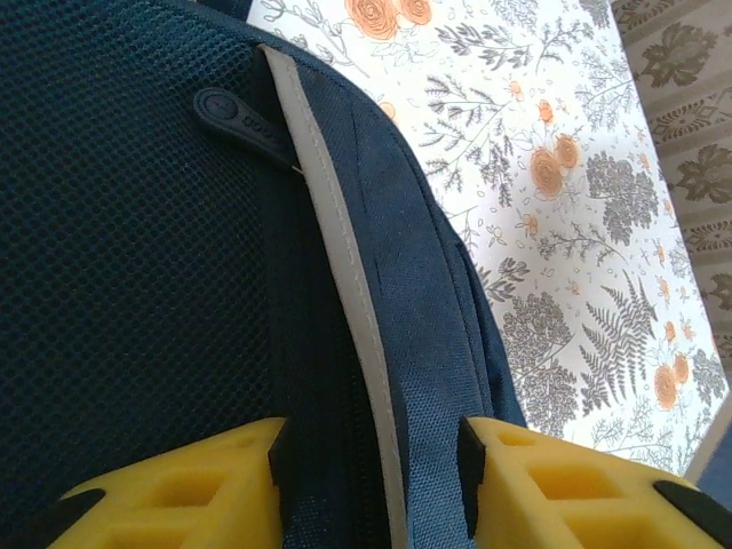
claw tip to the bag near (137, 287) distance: 5.6 centimetres
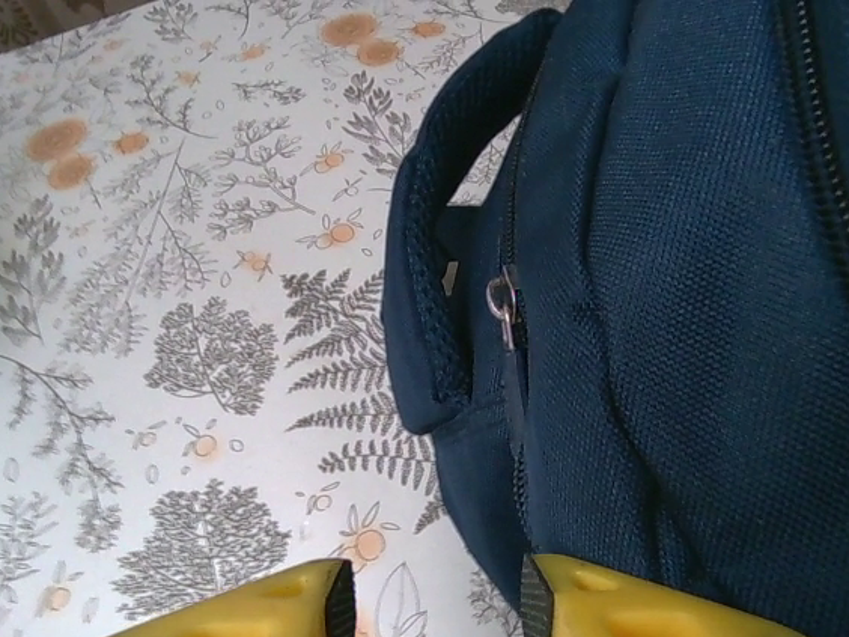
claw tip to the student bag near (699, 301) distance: 5.8 centimetres
